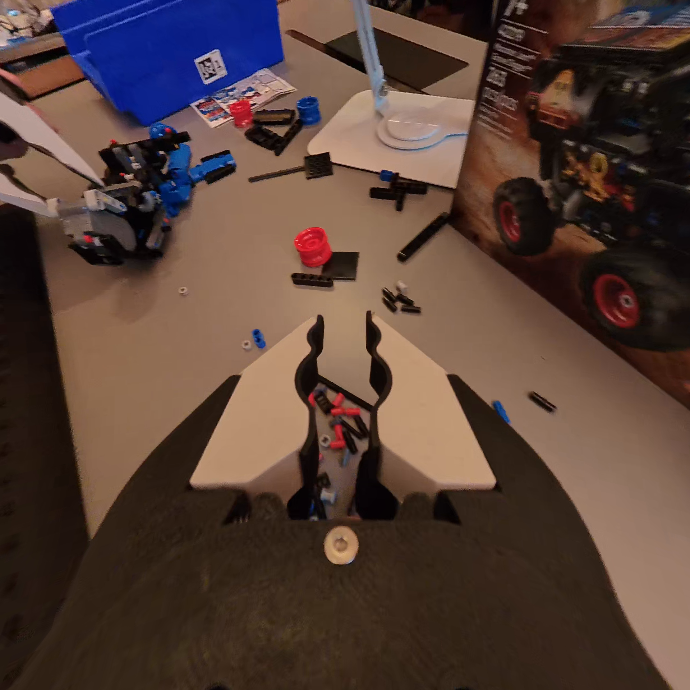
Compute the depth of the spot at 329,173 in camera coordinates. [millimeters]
337 mm.
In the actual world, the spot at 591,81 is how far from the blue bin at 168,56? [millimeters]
532 mm.
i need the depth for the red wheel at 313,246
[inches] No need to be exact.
10 in.
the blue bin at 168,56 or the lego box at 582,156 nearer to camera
The lego box.
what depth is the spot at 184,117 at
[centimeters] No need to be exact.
45 cm.
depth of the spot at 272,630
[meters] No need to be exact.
0.04 m.
